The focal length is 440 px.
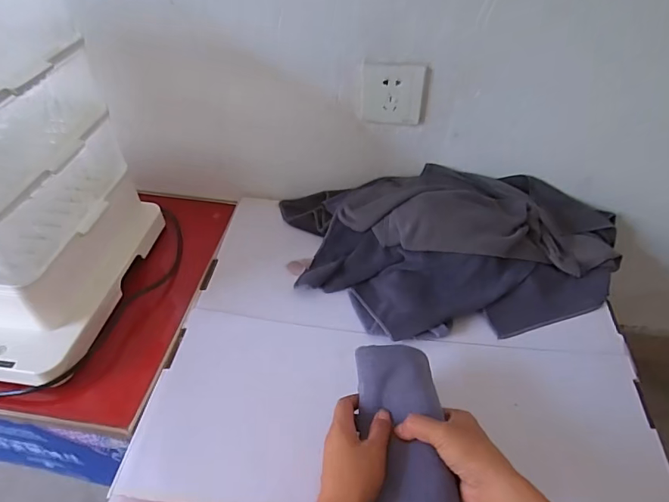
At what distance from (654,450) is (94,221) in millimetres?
720

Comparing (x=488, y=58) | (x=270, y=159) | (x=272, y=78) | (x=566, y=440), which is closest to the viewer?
(x=566, y=440)

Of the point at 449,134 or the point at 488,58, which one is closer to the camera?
the point at 488,58

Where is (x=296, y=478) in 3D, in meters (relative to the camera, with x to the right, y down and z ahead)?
(-0.042, 0.252, 0.485)

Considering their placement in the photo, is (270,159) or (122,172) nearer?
(122,172)

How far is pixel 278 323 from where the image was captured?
2.002 ft

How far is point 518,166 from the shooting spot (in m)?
0.683

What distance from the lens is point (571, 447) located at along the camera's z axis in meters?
0.490

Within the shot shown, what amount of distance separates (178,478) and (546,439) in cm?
41.1

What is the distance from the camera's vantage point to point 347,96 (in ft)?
2.041

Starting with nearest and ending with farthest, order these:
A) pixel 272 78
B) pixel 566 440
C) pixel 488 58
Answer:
pixel 566 440
pixel 488 58
pixel 272 78

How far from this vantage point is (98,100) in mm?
578

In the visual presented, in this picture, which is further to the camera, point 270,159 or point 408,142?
point 270,159

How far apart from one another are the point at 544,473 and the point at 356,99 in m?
0.522

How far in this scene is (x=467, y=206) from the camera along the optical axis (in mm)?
618

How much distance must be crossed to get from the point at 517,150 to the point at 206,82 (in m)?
0.478

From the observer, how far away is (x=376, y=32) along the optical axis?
55.9 cm

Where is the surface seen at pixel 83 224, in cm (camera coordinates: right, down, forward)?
(-32.5, -3.5, 56.8)

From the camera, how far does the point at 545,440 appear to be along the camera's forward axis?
502 mm

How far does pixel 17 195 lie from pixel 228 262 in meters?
0.279

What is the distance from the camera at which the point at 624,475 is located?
1.527ft

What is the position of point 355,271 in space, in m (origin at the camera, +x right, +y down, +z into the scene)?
(0.031, 0.029, 0.642)

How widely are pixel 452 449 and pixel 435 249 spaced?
28.4 cm
